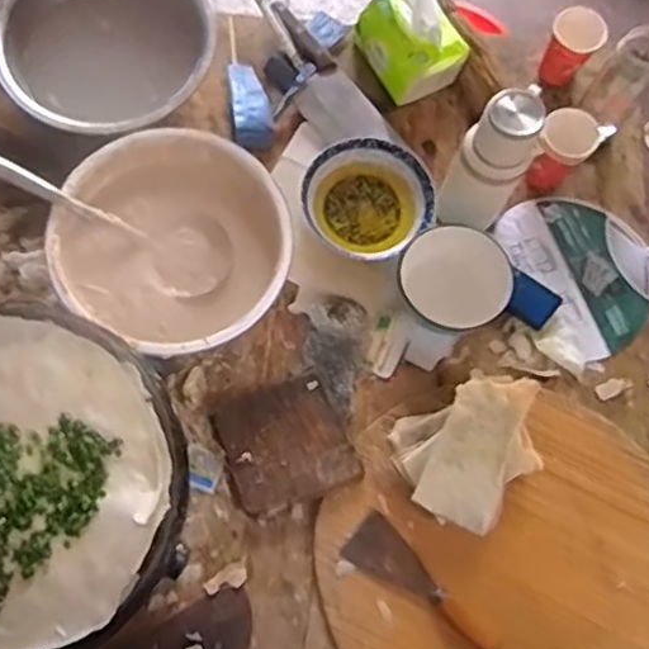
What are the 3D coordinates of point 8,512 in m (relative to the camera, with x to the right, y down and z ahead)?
(-0.322, 0.192, 0.751)

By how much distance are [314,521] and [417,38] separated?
0.663 metres

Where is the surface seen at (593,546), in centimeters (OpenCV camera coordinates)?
(32.1, 27.1, 98.1)

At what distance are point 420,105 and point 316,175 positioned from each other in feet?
0.729

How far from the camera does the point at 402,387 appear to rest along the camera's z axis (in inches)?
41.15

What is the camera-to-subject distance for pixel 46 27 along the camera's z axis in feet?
3.811

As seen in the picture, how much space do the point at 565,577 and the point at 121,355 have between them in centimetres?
58.9

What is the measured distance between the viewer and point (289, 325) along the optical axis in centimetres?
106.1

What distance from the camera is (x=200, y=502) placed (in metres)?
0.956

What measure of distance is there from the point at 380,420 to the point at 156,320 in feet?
1.035

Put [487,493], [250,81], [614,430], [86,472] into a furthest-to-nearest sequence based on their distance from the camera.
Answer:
[250,81]
[614,430]
[487,493]
[86,472]

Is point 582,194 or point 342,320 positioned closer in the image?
point 342,320

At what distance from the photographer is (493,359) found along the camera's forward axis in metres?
1.071

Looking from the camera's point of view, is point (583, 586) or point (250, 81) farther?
point (250, 81)

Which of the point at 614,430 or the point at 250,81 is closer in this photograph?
the point at 614,430

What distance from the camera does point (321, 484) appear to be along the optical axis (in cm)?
96.6

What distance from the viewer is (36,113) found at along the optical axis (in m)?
1.035

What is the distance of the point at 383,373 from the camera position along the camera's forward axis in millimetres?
1045

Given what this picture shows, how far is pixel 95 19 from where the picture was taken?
1.169 meters

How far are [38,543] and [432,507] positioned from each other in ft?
1.503

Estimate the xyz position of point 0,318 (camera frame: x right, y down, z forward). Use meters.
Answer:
(-0.364, -0.007, 0.838)

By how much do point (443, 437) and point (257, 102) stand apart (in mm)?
552

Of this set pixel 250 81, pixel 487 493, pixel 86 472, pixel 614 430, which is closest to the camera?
pixel 86 472
